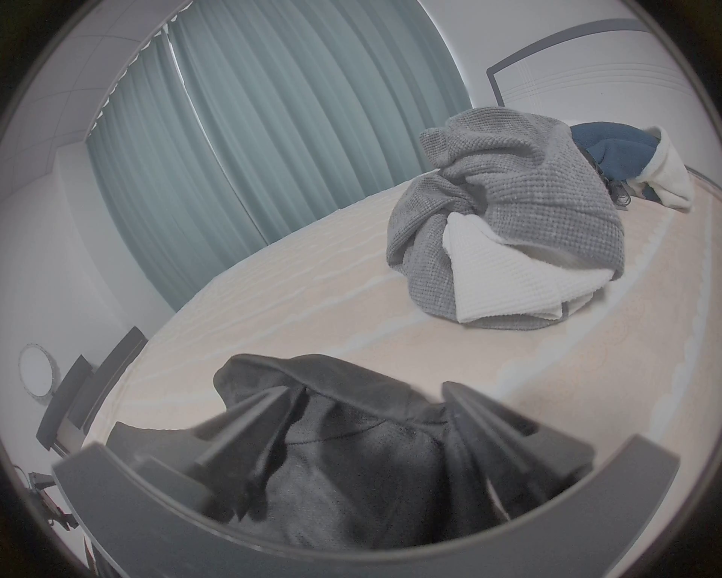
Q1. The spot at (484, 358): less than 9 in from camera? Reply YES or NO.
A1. YES

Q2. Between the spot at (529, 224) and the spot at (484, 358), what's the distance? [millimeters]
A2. 76 mm

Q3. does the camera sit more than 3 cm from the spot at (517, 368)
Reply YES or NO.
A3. YES

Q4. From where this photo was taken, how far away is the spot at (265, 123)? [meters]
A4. 0.924 m

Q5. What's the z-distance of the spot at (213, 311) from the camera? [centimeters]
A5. 42.9 cm

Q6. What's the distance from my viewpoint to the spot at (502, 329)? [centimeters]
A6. 10.4 cm

